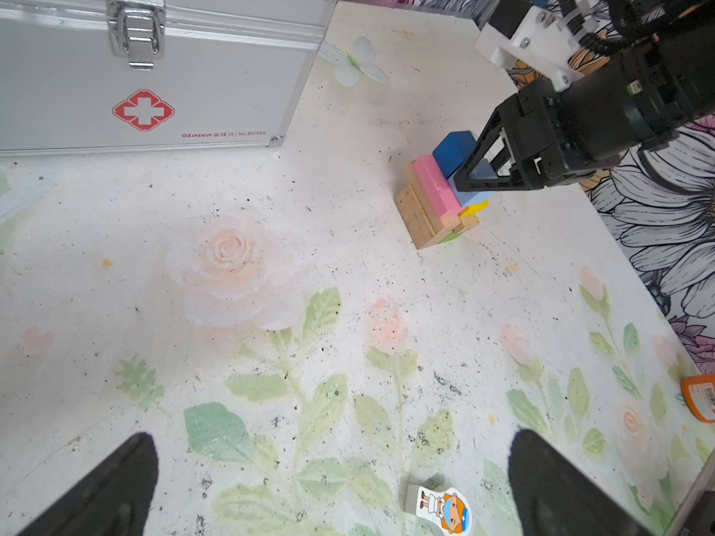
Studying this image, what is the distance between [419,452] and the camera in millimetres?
309

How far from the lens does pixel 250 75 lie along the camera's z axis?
10.49 inches

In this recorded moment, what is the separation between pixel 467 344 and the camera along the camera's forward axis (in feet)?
1.225

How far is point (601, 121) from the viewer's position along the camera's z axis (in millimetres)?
249

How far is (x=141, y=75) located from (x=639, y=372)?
0.603m

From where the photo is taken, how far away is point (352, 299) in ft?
1.092

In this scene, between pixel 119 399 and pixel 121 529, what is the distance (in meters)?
0.179

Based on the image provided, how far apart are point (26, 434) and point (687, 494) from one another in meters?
0.611

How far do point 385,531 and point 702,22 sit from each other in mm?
357

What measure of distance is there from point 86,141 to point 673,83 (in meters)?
0.395

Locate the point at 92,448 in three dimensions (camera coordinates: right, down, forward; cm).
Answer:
(-15.9, 10.1, 21.5)

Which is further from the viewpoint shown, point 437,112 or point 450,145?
point 437,112

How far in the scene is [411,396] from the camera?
0.324m

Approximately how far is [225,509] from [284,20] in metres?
0.303

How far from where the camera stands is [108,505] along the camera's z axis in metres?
0.075

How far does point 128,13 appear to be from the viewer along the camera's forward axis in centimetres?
18.8

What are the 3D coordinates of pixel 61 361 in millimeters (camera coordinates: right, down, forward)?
(-187, 55, 222)

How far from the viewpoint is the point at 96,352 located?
0.232 meters

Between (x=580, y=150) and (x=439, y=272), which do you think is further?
(x=439, y=272)

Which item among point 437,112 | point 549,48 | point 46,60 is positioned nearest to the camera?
point 46,60

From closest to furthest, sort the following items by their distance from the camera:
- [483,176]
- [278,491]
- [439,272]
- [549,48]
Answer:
1. [278,491]
2. [549,48]
3. [483,176]
4. [439,272]

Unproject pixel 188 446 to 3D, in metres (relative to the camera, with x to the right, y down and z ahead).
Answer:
(-0.111, 0.108, 0.237)

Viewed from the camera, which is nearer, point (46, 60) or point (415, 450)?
point (46, 60)
